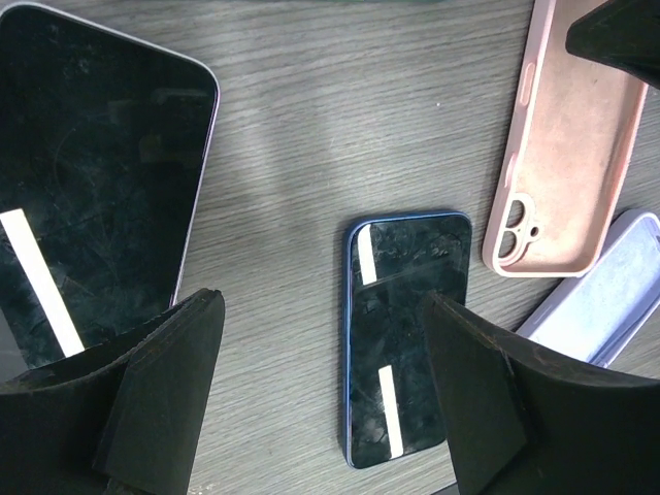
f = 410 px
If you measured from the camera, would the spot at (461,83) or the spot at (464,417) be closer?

The spot at (464,417)

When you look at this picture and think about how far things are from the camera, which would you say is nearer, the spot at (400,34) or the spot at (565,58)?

The spot at (400,34)

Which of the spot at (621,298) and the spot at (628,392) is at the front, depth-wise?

The spot at (628,392)

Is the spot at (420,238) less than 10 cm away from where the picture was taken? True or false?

False

